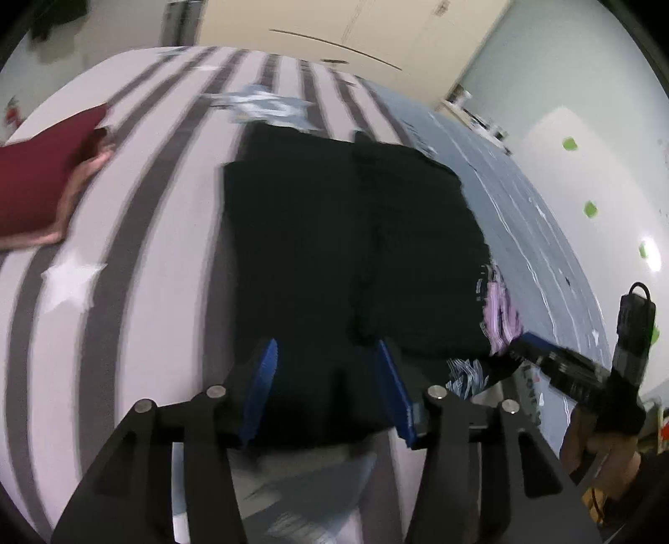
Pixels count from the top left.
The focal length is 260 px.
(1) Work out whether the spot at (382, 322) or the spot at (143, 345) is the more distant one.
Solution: The spot at (382, 322)
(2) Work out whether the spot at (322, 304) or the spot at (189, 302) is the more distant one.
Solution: The spot at (322, 304)
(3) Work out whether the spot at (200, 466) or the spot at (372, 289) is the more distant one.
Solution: The spot at (372, 289)
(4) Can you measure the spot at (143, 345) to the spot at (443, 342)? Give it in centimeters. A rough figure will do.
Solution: 25 centimetres
